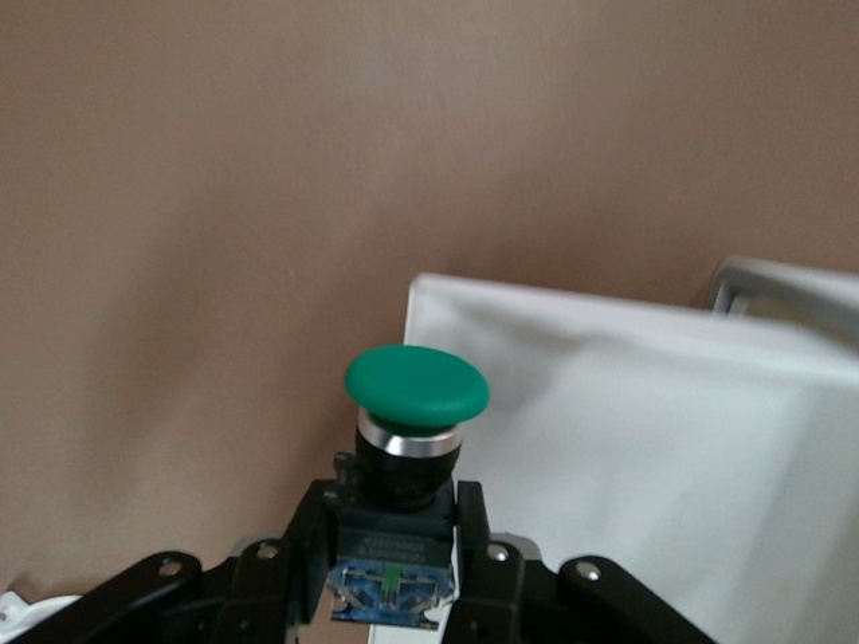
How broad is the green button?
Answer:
1.4in
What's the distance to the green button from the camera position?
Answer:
5.2in
